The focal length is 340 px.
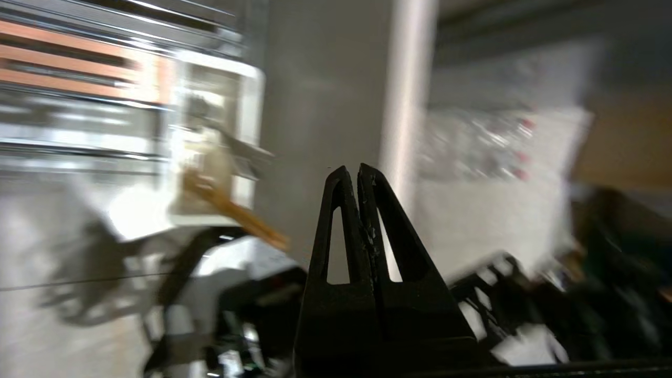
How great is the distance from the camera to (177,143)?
347mm

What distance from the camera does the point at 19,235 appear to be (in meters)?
0.775

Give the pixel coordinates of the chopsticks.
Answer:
(237, 213)

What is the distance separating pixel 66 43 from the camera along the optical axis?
306mm

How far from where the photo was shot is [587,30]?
0.485 metres
